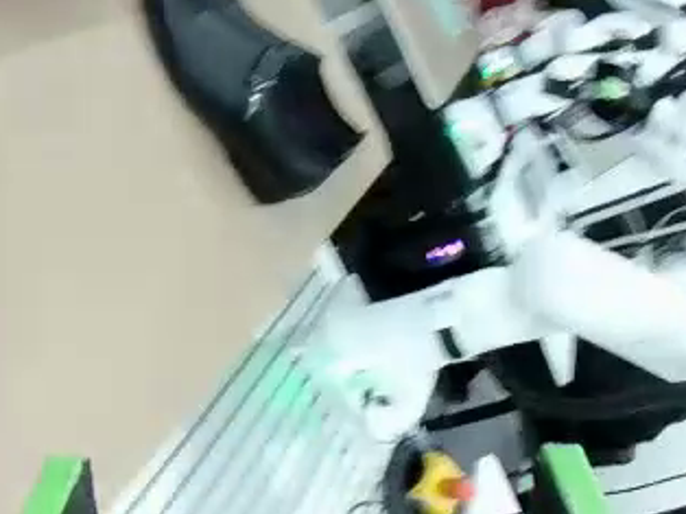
What depth does the camera see pixel (359, 106) at, in cm? Return JSON.

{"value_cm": 116}

Report the depth value at pixel (529, 217). [cm] Return JSON.

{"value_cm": 245}

What is the depth value of pixel (464, 44), in cm? Return JSON.

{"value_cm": 247}

I want the one farther from the camera, pixel (250, 510) or pixel (414, 103). Return JSON.

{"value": "pixel (414, 103)"}

Can you tell if pixel (446, 162) is more than 500 centimetres away from the camera? Return JSON.

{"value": false}

